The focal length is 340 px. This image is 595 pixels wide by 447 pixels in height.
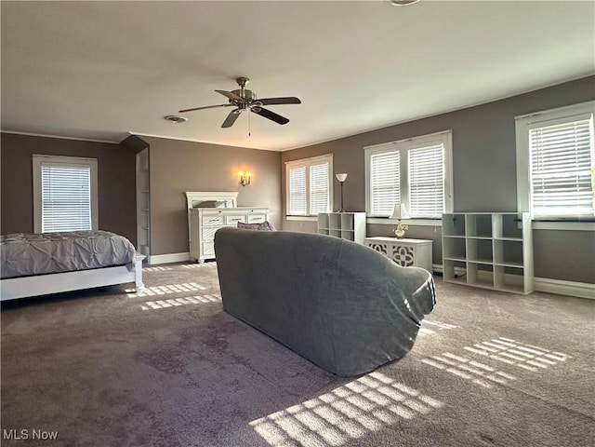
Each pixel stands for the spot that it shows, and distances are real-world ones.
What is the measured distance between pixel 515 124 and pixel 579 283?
6.81ft

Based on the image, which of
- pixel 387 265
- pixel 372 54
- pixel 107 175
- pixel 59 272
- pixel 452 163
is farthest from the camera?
pixel 107 175

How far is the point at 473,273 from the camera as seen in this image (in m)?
4.66

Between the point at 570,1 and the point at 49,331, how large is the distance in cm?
488

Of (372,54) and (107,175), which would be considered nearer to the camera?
(372,54)

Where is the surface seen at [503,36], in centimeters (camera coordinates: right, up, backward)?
(176, 159, -292)

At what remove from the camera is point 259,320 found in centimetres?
289

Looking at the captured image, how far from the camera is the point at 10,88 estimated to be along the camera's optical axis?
3943 mm

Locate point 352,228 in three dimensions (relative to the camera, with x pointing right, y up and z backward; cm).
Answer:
(104, -10, -642)

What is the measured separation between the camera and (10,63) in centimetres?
328

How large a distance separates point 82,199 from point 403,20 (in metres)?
6.68

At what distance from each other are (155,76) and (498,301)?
4.48 m

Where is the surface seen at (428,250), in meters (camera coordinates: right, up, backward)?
(2.03, -0.41, -5.32)

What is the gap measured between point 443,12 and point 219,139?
512 centimetres

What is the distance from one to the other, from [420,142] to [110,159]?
6.04 metres

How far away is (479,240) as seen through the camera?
15.9 feet

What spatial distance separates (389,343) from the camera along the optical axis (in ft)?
7.42

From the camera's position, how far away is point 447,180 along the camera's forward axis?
5195 millimetres

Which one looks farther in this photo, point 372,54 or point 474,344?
point 372,54

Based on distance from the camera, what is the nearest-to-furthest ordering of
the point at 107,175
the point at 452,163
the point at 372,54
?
the point at 372,54
the point at 452,163
the point at 107,175

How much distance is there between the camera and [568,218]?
13.2ft

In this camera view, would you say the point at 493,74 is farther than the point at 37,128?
No

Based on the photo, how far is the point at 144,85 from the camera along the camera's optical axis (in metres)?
3.89
